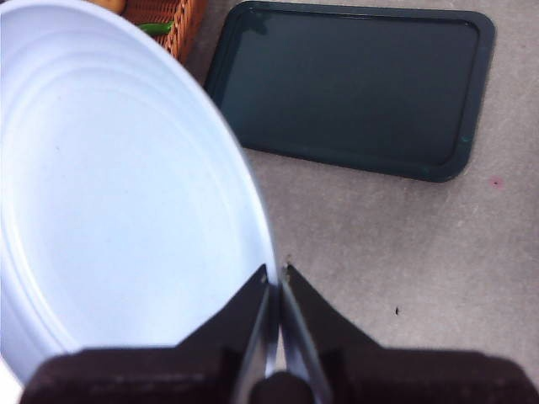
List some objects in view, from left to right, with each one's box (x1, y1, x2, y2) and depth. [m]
- orange wicker basket: [122, 0, 207, 63]; 0.371 m
- green chili pepper: [138, 20, 173, 36]; 0.427 m
- dark green tray: [205, 2, 494, 181]; 0.356 m

